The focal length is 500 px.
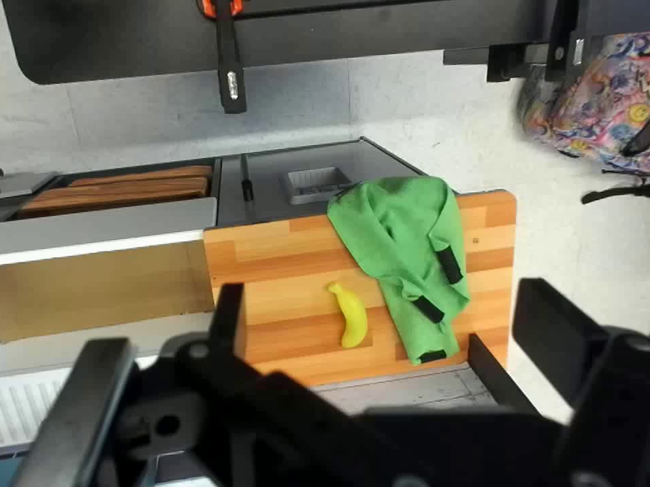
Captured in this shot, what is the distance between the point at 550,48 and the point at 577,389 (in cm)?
35.7

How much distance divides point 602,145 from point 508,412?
1.110m

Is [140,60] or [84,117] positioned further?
[84,117]

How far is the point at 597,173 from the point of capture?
127.8cm

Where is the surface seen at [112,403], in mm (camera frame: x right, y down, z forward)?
(-41, 31, 93)

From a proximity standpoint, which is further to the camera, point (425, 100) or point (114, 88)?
point (425, 100)

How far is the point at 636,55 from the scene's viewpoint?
3.262 feet

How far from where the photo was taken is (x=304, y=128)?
1.122 meters

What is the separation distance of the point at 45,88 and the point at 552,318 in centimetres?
114.0

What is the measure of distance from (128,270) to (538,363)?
0.638 meters

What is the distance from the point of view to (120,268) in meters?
0.685

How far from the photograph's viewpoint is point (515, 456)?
86 mm

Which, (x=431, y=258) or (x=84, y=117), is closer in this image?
(x=431, y=258)

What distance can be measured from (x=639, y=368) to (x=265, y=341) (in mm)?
574

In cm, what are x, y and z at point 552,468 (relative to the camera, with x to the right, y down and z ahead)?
(3.3, 3.3, 7.4)

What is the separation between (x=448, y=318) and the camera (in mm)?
635

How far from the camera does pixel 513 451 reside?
0.088m

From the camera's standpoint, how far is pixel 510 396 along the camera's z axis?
23.58 inches

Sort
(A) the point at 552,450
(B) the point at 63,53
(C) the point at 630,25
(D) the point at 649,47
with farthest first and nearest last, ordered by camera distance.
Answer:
(D) the point at 649,47 > (C) the point at 630,25 > (B) the point at 63,53 > (A) the point at 552,450

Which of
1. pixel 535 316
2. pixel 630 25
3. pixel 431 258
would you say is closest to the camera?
pixel 535 316

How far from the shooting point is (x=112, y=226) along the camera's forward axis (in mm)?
636

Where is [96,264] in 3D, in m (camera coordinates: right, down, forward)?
(-0.318, 0.030, 0.676)

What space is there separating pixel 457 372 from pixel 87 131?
0.886 metres
